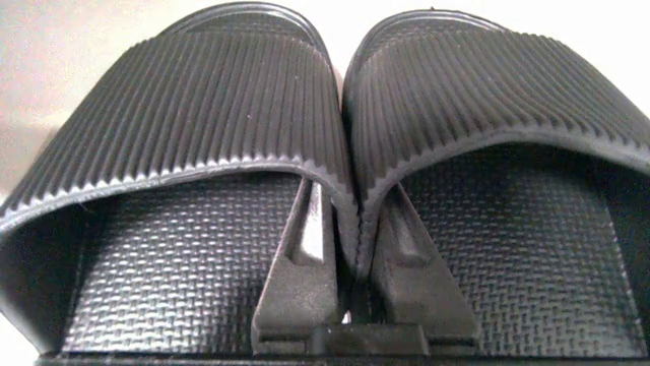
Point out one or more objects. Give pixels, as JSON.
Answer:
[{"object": "slippers", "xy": [234, 112]}]

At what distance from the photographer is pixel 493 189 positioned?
0.14 meters

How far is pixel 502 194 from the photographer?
145 mm
